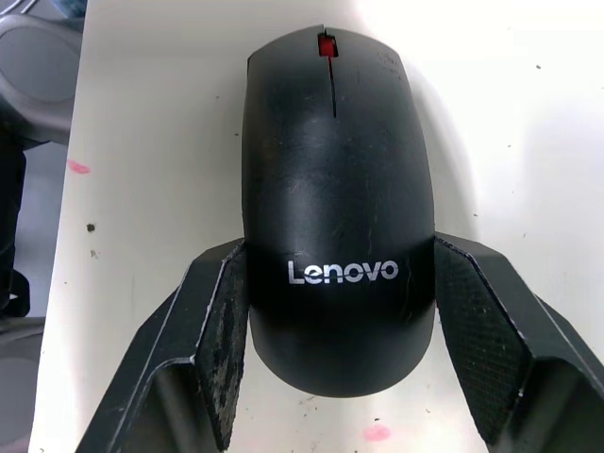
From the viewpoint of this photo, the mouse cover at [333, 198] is 3.4 inches away.
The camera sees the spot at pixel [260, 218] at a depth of 3.6 inches.
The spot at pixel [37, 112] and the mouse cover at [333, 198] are 11.8 inches apart.
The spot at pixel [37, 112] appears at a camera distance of 11.1 inches.
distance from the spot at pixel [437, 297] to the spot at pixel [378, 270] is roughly 0.8 inches
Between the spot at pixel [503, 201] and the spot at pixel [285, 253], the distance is 4.0 inches.
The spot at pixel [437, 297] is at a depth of 3.6 inches.
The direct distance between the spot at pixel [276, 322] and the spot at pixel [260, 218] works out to 1.0 inches.
